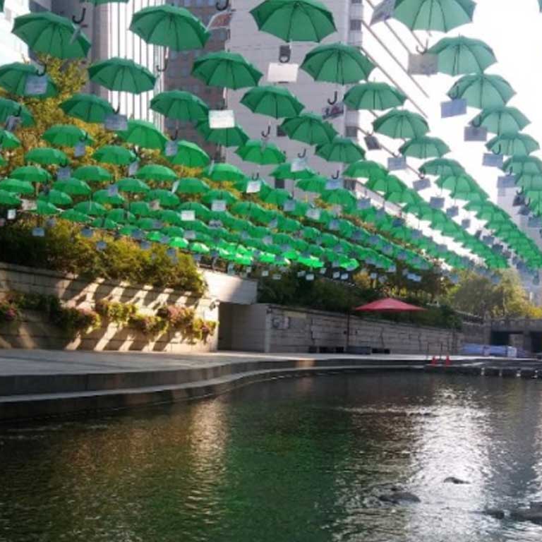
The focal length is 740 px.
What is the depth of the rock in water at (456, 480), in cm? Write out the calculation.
Endpoints: (444, 479), (469, 483)
True size ~ 26.3 cm
Apparent size = sqrt((469 - 444)**2 + (483 - 479)**2) = 25 px
Distance from the camera = focal length * true size / apparent size = 740 * 26.3 / 25 = 778.5 cm
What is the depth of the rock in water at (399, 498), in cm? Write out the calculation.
Endpoints: (378, 498), (417, 496)
True size ~ 35.1 cm
Apparent size = sqrt((417 - 378)**2 + (498 - 496)**2) = 39 px
Distance from the camera = focal length * true size / apparent size = 740 * 35.1 / 39 = 666.0 cm
